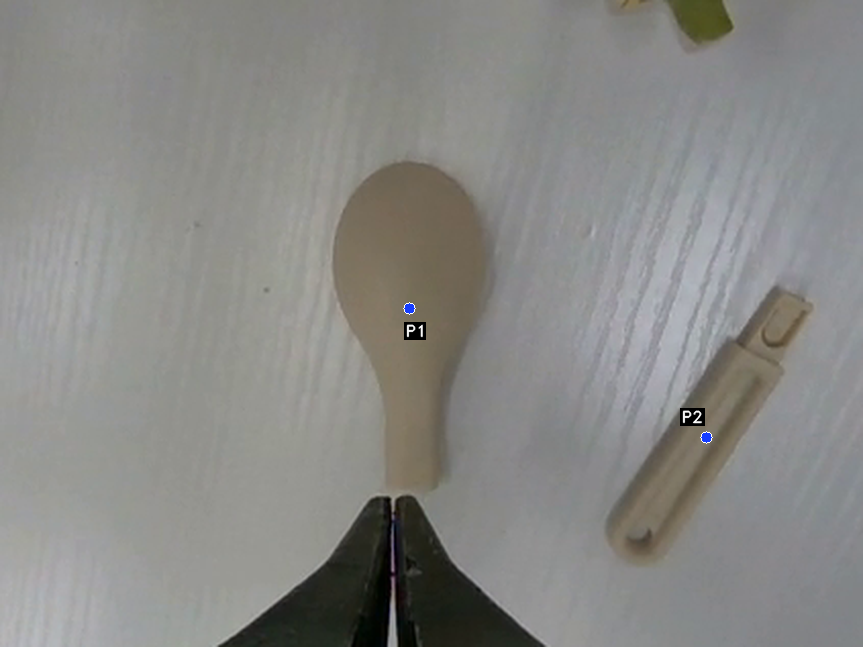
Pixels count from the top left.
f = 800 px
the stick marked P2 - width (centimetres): 1.5
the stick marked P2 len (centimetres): 7.4
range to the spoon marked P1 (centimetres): 18.3
